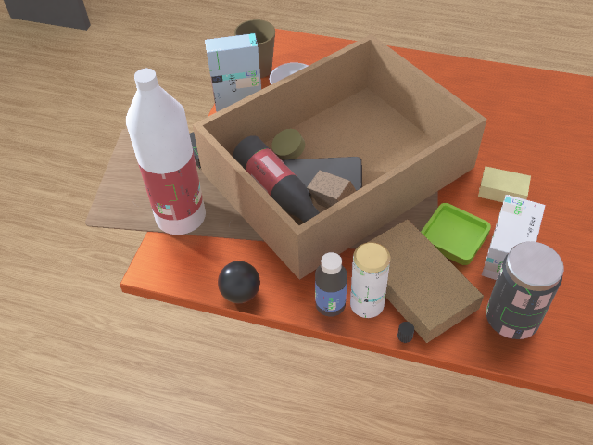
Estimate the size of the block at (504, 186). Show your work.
True size ≈ 7.9 cm
Edges: (481, 181), (527, 191)
Apparent size = √((527 − 481)² + (191 − 181)²) = 47 px
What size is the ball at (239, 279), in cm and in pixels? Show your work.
True size ≈ 6.2 cm
Edges: (229, 300), (247, 263)
Apparent size = √((247 − 229)² + (300 − 263)²) = 41 px
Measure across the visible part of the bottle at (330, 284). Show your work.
True size ≈ 4.5 cm
Edges: (315, 284), (346, 284)
Apparent size = 346 − 315 = 31 px
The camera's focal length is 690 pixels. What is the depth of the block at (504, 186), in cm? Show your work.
Depth = focal length × true size ÷ apparent size = 690 × 7.9 ÷ 47 = 116.0 cm
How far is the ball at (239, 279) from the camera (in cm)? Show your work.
Depth = focal length × true size ÷ apparent size = 690 × 6.2 ÷ 41 = 104.3 cm
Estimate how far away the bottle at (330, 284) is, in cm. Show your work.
Depth = focal length × true size ÷ apparent size = 690 × 4.5 ÷ 31 = 100.2 cm
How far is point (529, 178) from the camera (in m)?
1.20
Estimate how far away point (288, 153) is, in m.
1.24
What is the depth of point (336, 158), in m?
1.24
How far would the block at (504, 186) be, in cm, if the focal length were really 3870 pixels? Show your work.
Depth = focal length × true size ÷ apparent size = 3870 × 7.9 ÷ 47 = 650.5 cm
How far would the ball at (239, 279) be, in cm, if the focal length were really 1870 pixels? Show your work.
Depth = focal length × true size ÷ apparent size = 1870 × 6.2 ÷ 41 = 282.8 cm
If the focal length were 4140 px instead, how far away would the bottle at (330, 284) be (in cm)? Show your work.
Depth = focal length × true size ÷ apparent size = 4140 × 4.5 ÷ 31 = 601.0 cm
